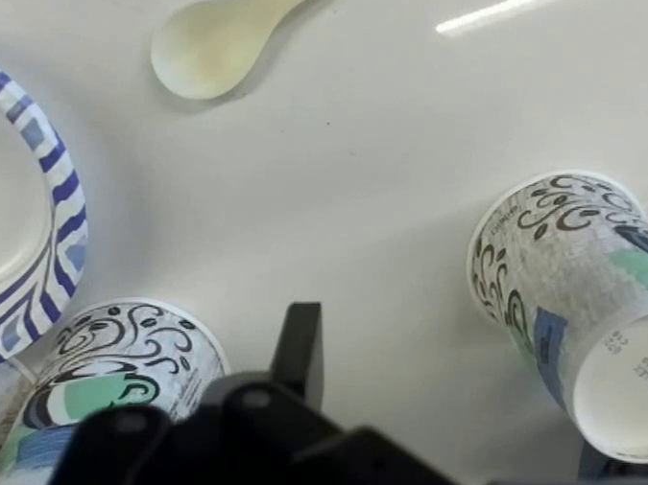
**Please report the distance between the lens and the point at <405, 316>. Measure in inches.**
About 13.5 in

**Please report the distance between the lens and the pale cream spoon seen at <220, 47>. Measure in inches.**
About 11.4 in

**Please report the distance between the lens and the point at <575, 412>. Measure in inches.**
About 8.8 in

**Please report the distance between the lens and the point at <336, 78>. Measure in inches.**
About 11.8 in

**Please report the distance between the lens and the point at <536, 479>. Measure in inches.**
About 15.0 in

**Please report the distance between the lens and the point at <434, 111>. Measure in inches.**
About 12.0 in

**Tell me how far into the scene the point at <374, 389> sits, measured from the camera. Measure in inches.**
About 14.2 in

